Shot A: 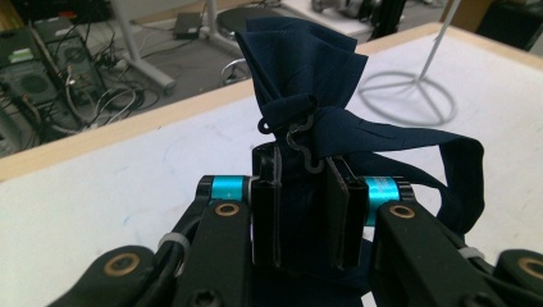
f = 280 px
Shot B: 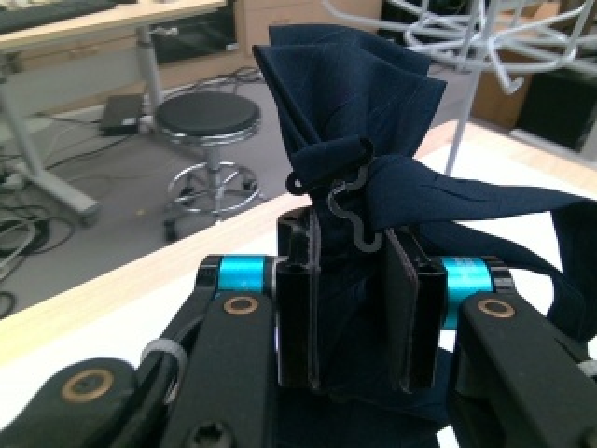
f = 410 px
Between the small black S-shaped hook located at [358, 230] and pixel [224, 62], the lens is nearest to the small black S-shaped hook located at [358, 230].
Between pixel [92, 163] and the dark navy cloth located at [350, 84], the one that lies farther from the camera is pixel [92, 163].
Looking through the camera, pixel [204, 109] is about 121.7 cm away.
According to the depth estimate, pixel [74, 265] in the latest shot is 129.6 cm from the camera.
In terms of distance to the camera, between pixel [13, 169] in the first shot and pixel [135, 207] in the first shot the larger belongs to pixel [13, 169] in the first shot.
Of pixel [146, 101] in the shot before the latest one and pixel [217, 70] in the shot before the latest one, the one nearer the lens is pixel [146, 101] in the shot before the latest one.
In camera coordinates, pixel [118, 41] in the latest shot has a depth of 166.4 cm.
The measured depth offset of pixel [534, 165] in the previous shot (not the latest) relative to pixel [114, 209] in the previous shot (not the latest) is 5.2 cm.
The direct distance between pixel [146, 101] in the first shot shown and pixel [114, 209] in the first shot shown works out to 135.4 cm.
